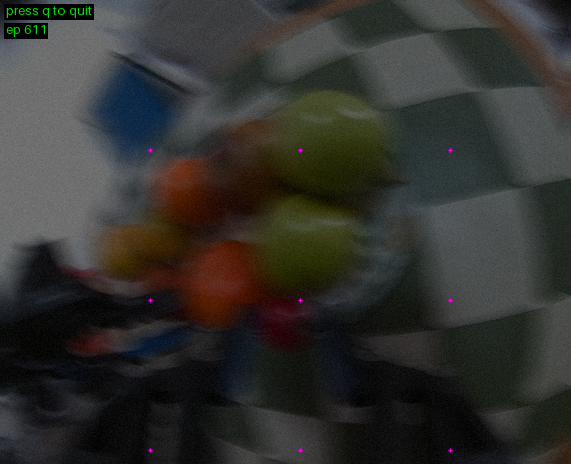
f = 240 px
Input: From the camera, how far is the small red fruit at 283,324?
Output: approx. 11.5cm
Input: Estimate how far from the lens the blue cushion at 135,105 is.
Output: approx. 67.3cm
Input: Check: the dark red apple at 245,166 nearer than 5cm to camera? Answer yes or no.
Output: no
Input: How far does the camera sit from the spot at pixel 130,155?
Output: approx. 82.4cm
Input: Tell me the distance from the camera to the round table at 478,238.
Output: approx. 10.5cm
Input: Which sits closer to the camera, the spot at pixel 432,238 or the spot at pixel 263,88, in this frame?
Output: the spot at pixel 432,238
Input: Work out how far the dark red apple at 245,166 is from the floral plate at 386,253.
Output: approx. 8.8cm
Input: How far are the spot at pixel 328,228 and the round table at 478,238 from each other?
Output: approx. 9.5cm
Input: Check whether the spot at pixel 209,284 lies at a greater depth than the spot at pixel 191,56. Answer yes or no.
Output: no
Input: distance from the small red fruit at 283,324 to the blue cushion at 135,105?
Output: approx. 97.1cm
